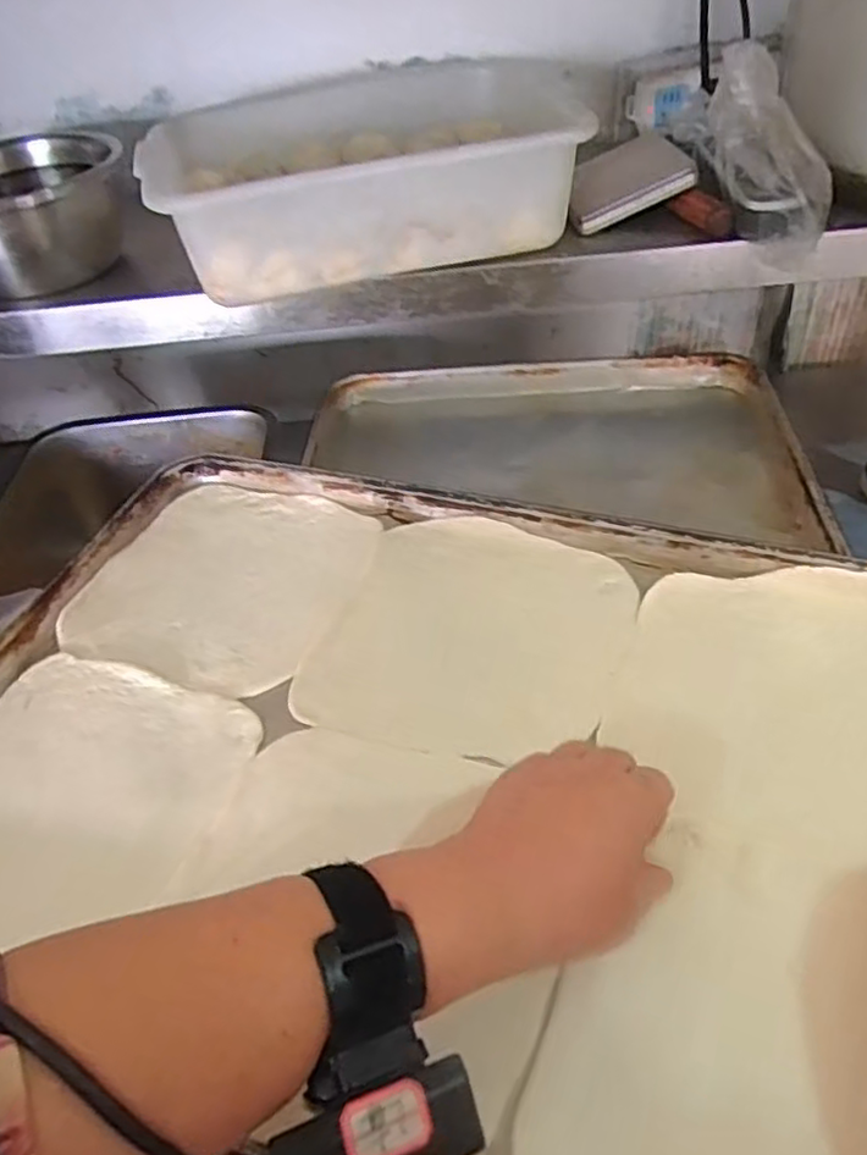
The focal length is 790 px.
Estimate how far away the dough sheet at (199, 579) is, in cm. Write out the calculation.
Endpoints: (58, 645), (381, 526)
Physical size ≈ 25.0 cm
Apparent size = sqrt((381 - 58)^2 + (645 - 526)^2) = 344 px
Depth = focal length * physical size / apparent size = 790 * 25.0 / 344 = 57.4 cm
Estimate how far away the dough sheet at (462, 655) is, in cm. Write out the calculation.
Endpoints: (304, 657), (596, 729)
Physical size ≈ 19.4 cm
Apparent size = sqrt((596 - 304)^2 + (729 - 657)^2) = 301 px
Depth = focal length * physical size / apparent size = 790 * 19.4 / 301 = 50.9 cm
